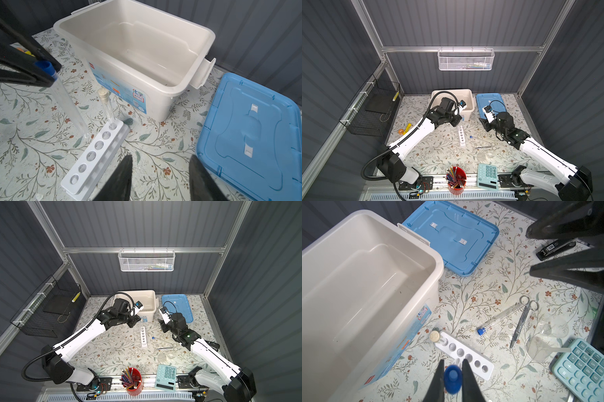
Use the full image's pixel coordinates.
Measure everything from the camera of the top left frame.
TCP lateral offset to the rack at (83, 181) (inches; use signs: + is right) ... -5
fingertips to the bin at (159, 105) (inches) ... 7
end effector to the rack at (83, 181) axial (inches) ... 3
